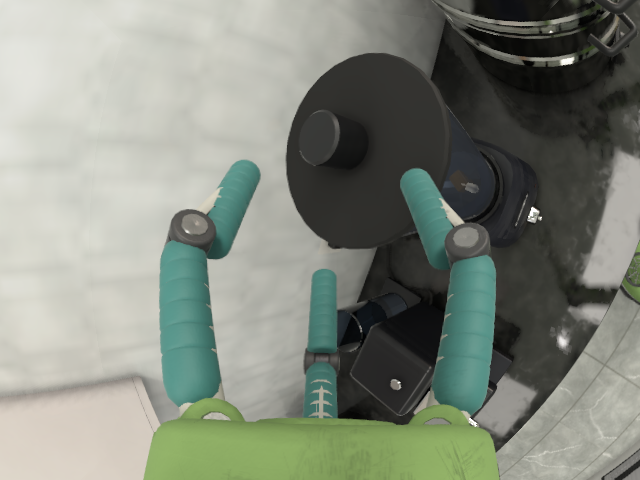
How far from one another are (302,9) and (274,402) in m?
1.02

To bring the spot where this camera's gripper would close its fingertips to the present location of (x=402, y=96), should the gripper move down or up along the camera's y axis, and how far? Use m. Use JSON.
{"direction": "up", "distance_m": 0.094}

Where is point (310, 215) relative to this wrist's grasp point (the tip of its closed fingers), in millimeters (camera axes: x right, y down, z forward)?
(-12, -15, 125)

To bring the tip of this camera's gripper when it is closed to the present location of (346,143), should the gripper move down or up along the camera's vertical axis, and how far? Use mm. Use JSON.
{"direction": "up", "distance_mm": 58}

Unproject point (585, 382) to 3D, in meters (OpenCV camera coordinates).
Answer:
(1.340, 0.719, 0.921)

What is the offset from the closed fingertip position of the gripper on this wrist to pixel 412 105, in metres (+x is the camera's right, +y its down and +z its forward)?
(0.059, -0.085, 0.048)

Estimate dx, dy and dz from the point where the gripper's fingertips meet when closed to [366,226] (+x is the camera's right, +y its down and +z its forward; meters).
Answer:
(0.030, -0.004, 0.083)

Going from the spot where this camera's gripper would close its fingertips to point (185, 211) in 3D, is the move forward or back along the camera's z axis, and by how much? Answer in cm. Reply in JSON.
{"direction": "back", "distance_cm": 5.1}

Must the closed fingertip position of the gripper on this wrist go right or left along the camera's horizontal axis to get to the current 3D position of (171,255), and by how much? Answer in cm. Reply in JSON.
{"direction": "left", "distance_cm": 4.3}

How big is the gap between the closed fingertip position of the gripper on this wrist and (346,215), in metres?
0.10

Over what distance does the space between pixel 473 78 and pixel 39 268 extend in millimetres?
935

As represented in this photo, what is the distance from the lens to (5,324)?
0.790 feet

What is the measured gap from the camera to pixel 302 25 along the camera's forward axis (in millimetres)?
385

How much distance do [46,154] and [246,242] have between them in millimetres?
358

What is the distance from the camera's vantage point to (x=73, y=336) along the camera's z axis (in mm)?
336

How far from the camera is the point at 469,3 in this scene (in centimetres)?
28.9

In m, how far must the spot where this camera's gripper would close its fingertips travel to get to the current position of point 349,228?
0.10

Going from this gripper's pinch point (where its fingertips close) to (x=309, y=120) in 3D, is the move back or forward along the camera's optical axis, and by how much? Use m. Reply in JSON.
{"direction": "forward", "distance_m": 0.068}

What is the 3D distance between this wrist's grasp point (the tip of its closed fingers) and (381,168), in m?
0.09

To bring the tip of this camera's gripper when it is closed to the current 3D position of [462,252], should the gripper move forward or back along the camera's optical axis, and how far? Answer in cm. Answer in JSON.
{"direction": "back", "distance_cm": 5.5}
